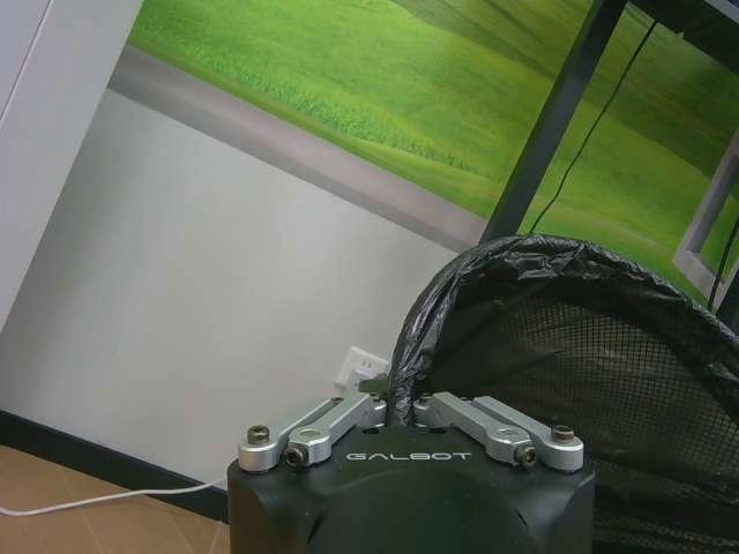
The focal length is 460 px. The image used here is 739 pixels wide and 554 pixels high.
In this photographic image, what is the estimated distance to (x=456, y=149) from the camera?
884 millimetres

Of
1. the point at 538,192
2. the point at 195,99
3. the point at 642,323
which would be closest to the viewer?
the point at 642,323

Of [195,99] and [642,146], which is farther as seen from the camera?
[642,146]

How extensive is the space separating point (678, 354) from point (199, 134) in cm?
81.3

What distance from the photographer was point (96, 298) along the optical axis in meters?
0.84

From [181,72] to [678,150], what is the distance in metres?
1.00

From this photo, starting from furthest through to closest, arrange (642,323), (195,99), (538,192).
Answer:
1. (538,192)
2. (195,99)
3. (642,323)

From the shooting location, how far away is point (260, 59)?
82.4cm

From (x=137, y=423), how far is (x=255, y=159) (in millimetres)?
555

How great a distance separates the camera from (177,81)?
2.664 ft

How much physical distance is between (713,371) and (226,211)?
77.4 cm

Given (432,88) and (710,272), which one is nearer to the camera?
(432,88)

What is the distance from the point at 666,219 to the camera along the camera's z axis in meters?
0.95

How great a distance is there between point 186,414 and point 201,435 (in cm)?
5.1

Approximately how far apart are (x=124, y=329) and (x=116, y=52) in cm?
49.6

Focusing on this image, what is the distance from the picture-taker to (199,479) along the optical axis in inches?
35.41

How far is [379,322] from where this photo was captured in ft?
2.97

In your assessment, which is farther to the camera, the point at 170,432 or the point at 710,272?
the point at 710,272

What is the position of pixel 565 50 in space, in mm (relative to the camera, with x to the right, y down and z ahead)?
(384, -462, 886)

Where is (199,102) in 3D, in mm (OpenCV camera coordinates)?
(-311, -331, 820)

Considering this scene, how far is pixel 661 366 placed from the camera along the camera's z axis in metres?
0.27

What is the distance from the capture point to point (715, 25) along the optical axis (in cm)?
68.1

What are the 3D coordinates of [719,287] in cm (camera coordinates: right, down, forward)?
(73.5, 0.8, 94.5)
